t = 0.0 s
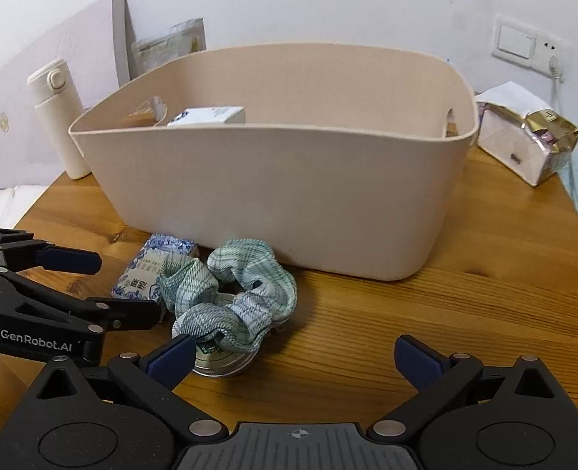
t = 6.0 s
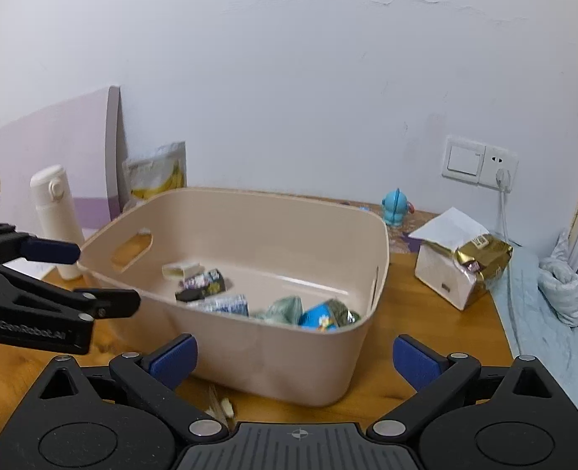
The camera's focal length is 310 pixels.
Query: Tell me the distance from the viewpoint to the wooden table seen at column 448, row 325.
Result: approximately 34 cm
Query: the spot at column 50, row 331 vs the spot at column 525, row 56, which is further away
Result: the spot at column 525, row 56
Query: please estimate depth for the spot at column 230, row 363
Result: approximately 23 cm
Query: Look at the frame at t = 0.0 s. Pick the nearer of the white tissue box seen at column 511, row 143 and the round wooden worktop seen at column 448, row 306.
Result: the round wooden worktop
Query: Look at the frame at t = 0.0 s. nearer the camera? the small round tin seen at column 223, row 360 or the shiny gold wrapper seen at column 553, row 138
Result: the small round tin
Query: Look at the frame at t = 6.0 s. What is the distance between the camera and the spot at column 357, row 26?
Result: approximately 50 cm
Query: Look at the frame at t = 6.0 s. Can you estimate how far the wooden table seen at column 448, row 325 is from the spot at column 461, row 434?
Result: approximately 35 cm
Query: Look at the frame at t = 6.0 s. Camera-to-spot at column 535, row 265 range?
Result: approximately 45 cm
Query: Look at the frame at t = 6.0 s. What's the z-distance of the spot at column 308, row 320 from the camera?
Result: approximately 29 cm
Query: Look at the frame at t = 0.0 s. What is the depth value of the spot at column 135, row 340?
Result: approximately 19 cm
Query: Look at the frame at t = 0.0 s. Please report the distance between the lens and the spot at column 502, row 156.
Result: approximately 30 cm
